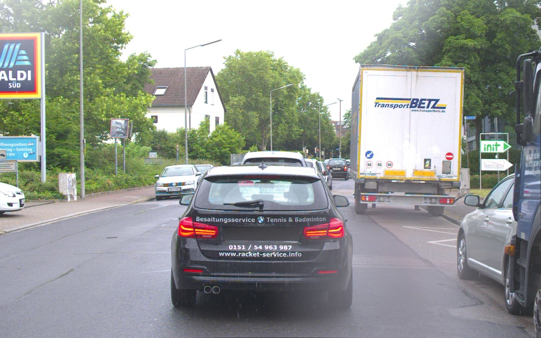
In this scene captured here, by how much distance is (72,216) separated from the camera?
27287 millimetres

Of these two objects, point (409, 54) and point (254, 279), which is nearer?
point (254, 279)

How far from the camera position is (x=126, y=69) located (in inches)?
1906

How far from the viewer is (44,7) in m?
45.6

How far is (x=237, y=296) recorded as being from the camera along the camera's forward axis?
8.72 meters

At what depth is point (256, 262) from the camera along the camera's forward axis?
8588 mm

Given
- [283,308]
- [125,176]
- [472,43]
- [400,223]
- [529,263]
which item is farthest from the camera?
[472,43]

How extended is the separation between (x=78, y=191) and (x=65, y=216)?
8353 mm

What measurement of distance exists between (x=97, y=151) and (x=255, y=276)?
38.3 meters

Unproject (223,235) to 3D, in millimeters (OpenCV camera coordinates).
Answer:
(-411, 622, 8657)

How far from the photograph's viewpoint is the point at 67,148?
42029mm

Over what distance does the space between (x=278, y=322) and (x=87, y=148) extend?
3637 centimetres

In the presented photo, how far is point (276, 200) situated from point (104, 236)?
34.5 ft

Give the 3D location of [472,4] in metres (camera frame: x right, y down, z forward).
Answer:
(11.27, -8.88, 53.46)

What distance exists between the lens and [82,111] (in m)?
46.9

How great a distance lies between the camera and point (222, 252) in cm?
861

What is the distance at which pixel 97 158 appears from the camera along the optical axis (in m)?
45.9

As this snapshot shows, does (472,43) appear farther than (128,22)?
Yes

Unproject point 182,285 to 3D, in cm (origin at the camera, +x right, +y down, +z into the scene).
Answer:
(-77, 106, 858)

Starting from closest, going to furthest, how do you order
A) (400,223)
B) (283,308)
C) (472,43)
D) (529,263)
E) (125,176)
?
1. (529,263)
2. (283,308)
3. (400,223)
4. (125,176)
5. (472,43)

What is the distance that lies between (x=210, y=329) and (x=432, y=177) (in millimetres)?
15770

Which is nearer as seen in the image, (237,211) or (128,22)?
(237,211)

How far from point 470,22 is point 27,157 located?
26416mm
